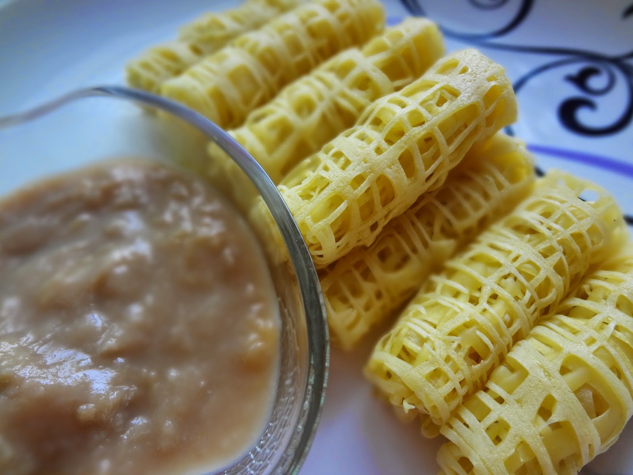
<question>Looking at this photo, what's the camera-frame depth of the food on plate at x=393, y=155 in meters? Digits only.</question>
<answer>0.23</answer>
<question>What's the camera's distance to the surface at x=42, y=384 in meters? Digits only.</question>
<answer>0.22</answer>
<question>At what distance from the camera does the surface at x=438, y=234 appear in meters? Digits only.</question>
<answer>0.25</answer>
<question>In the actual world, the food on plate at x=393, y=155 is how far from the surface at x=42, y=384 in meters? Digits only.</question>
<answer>0.12</answer>
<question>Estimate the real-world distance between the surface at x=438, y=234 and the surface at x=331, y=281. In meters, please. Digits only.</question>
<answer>0.04</answer>
